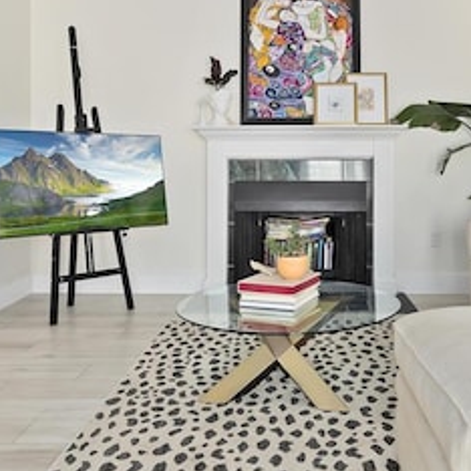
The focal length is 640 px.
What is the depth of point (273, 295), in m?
2.34
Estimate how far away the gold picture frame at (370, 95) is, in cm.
456.6
